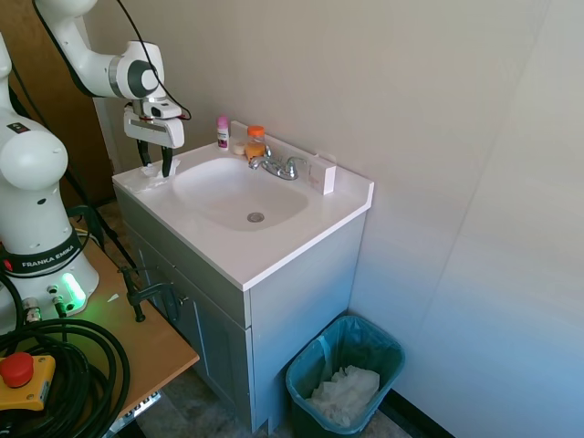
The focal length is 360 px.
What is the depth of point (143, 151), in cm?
104.4
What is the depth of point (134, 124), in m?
1.004
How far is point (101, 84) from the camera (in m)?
0.827
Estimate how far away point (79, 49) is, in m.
0.794
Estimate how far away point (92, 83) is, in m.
0.829
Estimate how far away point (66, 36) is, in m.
0.744
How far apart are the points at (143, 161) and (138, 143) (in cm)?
5.1
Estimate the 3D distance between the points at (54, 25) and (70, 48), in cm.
6.7
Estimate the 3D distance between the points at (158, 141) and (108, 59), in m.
0.229
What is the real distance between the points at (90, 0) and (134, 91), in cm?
20.7
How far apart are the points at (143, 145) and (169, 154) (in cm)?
9.9
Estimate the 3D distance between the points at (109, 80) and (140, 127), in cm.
18.8
